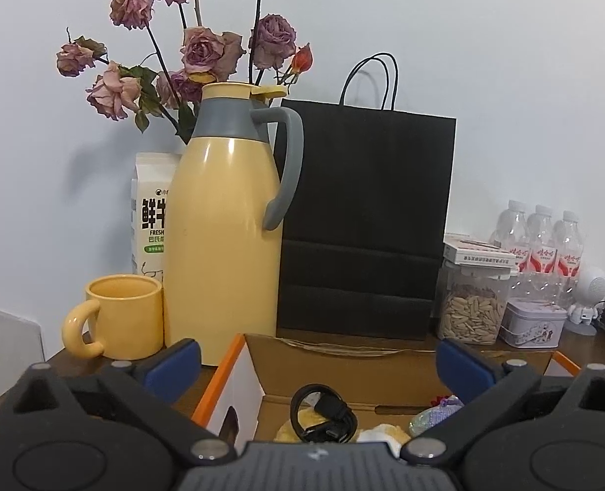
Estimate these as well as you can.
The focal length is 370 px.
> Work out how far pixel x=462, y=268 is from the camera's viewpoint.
Pixel x=462, y=268 sits about 18.7 inches away.
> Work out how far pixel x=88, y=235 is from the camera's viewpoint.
Pixel x=88, y=235 sits about 25.9 inches away.
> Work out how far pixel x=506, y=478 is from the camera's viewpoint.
Pixel x=506, y=478 sits about 1.8 inches away.
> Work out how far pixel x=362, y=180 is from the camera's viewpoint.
Pixel x=362, y=180 sits about 19.7 inches away.
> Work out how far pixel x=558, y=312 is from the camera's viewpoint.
Pixel x=558, y=312 sits about 19.0 inches away.
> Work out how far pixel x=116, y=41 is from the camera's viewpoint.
Pixel x=116, y=41 sits about 23.2 inches away.
